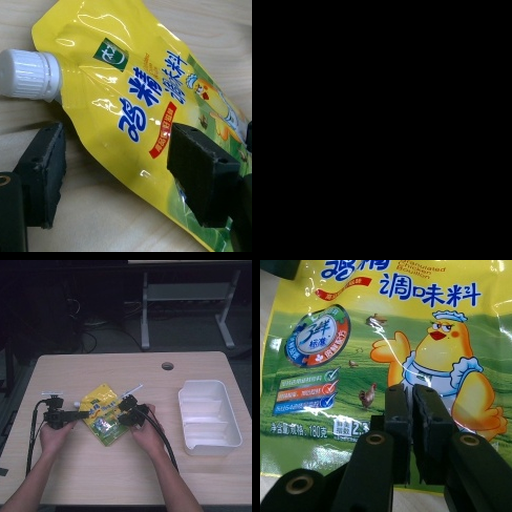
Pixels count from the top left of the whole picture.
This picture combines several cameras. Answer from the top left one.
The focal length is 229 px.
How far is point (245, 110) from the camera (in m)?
0.24
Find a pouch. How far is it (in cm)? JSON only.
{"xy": [127, 94], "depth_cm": 11.3}
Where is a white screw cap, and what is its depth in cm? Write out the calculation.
Pixel: (28, 74)
Edge pixels: (25, 97), (30, 51)
Apparent span = √((30 − 25)² + (97 − 51)²) = 46 px
Real span ≈ 2.1 cm
Depth = focal length × real span ÷ apparent span = 229 × 2.1 ÷ 46 = 10.5 cm
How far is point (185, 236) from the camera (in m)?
0.14
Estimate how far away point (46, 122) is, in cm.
12.2
